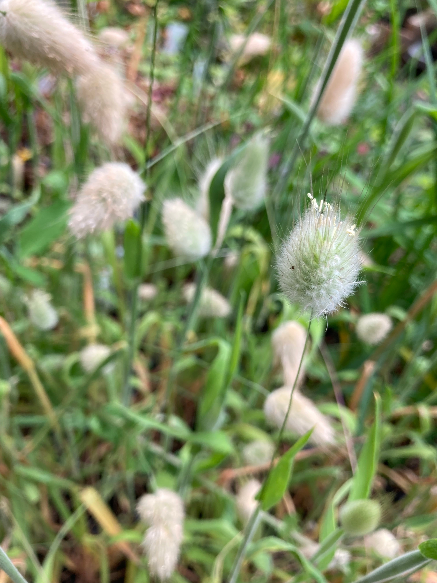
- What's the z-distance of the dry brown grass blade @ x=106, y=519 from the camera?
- approximately 9.5 inches
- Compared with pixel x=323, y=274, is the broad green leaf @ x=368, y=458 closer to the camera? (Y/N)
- N
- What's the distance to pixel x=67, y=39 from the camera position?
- approximately 6.3 inches
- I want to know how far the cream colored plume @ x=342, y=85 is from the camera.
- approximately 9.3 inches
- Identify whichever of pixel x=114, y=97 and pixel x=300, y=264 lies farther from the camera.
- pixel x=114, y=97
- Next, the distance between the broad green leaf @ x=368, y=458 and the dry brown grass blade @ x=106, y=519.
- approximately 4.9 inches
